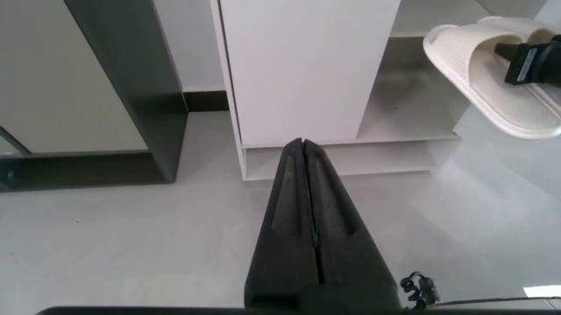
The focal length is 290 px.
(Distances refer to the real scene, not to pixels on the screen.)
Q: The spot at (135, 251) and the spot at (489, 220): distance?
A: 79.9 centimeters.
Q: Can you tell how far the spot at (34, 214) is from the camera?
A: 64.3 centimeters.
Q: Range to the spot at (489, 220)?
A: 65.7 centimeters.
